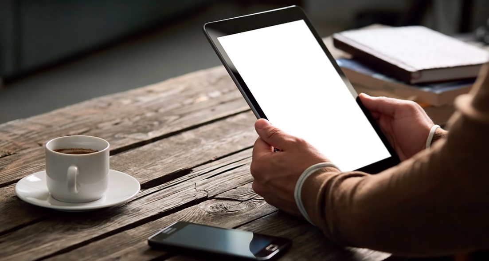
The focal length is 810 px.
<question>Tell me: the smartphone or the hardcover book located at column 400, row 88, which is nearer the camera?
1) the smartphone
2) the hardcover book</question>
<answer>1) the smartphone</answer>
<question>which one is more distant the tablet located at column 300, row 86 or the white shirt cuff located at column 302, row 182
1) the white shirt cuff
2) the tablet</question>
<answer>2) the tablet</answer>
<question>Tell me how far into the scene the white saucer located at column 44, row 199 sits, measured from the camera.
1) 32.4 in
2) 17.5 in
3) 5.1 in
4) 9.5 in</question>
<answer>1) 32.4 in</answer>
